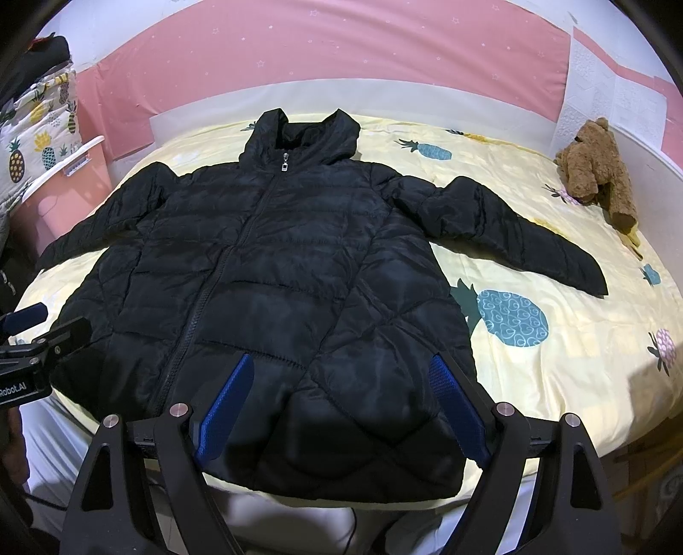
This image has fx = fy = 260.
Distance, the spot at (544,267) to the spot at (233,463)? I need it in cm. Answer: ~44.9 cm.
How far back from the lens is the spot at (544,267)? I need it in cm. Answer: ~31.2 cm.
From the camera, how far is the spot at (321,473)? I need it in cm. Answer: ~13.6 cm.
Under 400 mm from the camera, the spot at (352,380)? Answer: Yes.
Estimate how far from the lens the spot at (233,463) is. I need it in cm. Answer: ~13.7 cm.
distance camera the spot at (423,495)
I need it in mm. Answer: ~125 mm.
